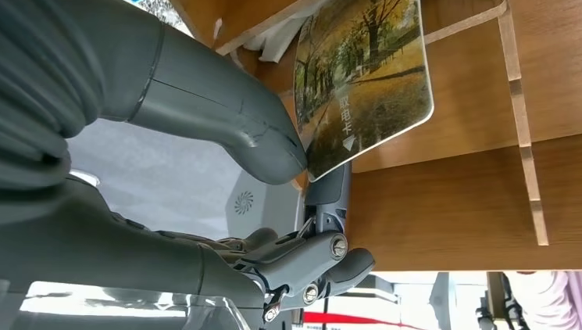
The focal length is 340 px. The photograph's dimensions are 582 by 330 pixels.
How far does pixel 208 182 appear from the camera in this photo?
8.191 ft

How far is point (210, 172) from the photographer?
232.2 cm

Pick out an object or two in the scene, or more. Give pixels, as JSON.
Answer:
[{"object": "room key card", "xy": [366, 72]}, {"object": "box floor", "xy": [471, 181]}]

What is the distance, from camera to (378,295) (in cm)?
487.1

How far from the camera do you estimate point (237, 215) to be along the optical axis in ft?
4.04

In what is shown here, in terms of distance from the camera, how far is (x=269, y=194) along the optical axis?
4.001 feet

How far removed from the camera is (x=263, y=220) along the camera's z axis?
3.832 feet

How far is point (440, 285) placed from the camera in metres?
3.12
